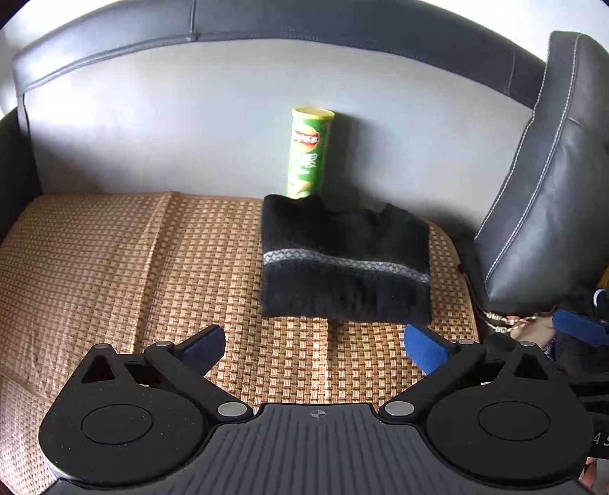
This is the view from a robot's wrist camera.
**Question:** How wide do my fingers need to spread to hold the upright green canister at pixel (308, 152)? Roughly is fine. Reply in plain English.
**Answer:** It measures about 6 cm.

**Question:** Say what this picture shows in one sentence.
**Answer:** The picture shows a robot gripper in front of a sofa that holds a folded black garment and a green canister.

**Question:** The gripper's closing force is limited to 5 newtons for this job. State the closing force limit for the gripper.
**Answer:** The closing force limit is 5 newtons.

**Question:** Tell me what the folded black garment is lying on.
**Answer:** The folded black garment is lying on the tan woven cover.

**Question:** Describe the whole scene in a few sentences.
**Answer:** A sofa with a grey back and dark trim has a tan woven cover over its seat. A folded black garment with a patterned light stripe lies on the cover, with a green canister standing behind it and a dark cushion to the right. A black two-fingered gripper reaches in from the bottom of the view.

